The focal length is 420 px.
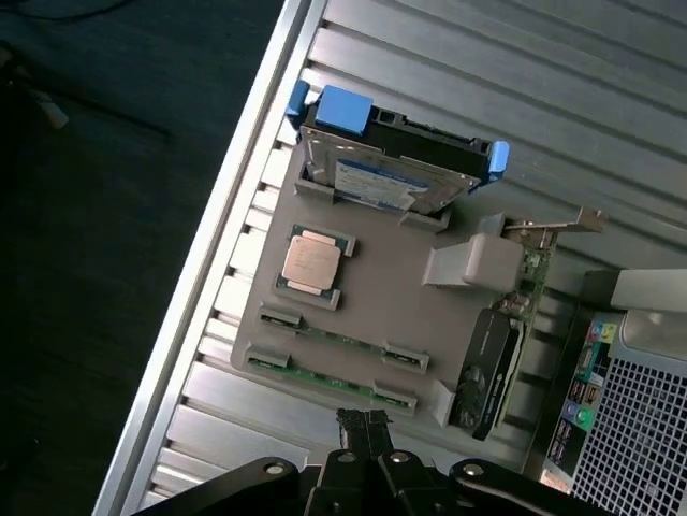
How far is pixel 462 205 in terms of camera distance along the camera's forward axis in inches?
14.70

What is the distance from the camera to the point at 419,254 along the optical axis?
1.215 ft

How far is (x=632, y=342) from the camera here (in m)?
0.310

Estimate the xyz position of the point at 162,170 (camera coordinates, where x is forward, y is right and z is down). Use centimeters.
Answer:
(124.1, -53.1, -27.3)

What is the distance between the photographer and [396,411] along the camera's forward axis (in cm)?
34.5

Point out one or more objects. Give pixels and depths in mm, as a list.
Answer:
- grey holder [376,290]: 366 mm
- hard drive [392,177]: 262 mm
- upright expansion card [491,371]: 299 mm
- CPU [313,261]: 353 mm

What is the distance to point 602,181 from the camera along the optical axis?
1.280 feet

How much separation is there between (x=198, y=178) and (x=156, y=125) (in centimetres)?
20.8

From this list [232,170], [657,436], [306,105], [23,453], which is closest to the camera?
[306,105]

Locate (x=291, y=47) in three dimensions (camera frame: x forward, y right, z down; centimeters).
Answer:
(38.5, -4.7, -19.7)

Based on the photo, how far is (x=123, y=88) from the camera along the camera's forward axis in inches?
49.49

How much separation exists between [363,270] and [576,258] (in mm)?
199

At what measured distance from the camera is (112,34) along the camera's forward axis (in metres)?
1.270

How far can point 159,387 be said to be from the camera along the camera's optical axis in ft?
1.209

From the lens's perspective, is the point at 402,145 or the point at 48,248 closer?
the point at 402,145

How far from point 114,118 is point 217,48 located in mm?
373

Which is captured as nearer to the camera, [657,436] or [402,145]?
[402,145]

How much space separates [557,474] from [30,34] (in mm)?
1691
